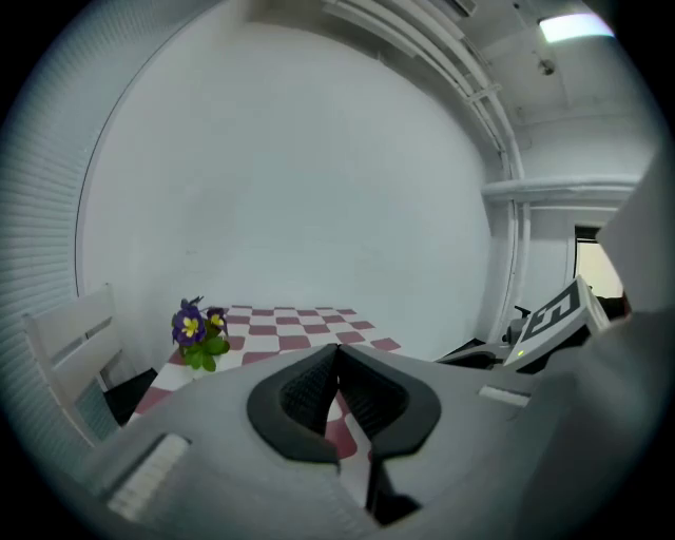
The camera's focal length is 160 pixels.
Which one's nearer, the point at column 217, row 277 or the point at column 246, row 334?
point at column 246, row 334
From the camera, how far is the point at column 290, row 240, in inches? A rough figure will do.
25
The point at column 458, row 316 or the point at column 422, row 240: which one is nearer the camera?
point at column 422, row 240
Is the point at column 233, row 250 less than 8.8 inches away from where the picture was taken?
No.
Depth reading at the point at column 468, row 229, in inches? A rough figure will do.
50
